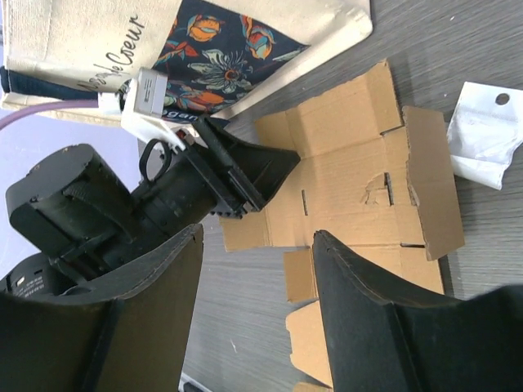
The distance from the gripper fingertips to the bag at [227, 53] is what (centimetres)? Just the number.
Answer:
21
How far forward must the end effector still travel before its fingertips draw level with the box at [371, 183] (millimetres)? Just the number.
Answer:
122
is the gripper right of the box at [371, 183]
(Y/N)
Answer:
N.
